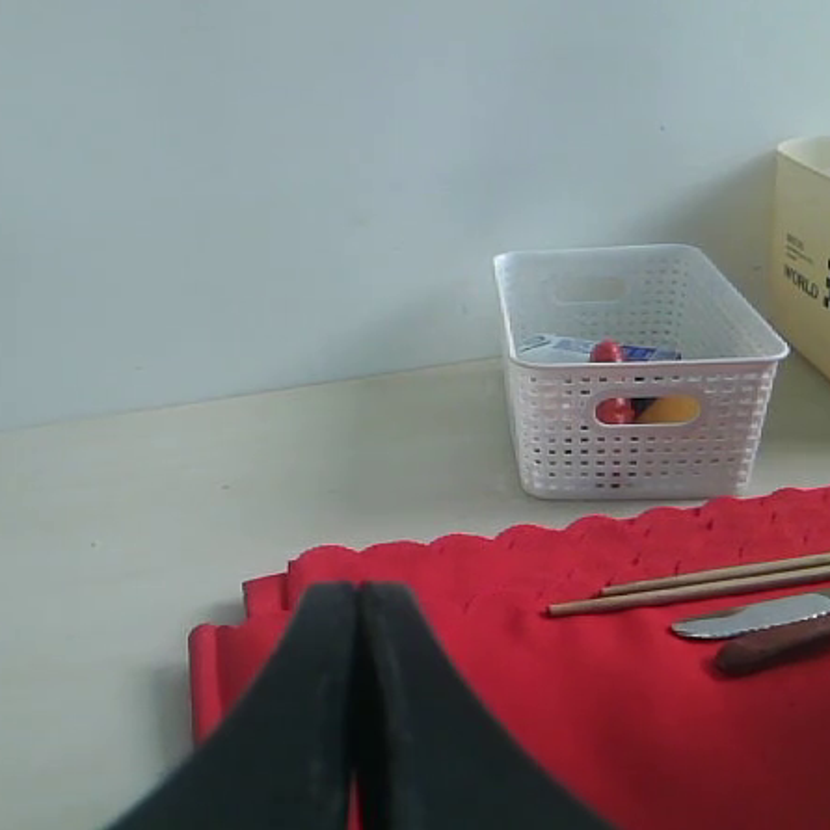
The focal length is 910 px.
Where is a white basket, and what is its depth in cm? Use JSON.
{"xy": [659, 296], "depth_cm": 72.0}
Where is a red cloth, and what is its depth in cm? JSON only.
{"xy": [795, 776], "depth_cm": 34.8}
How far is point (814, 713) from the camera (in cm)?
37.6
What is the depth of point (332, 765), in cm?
7.6
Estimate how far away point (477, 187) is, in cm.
70.8
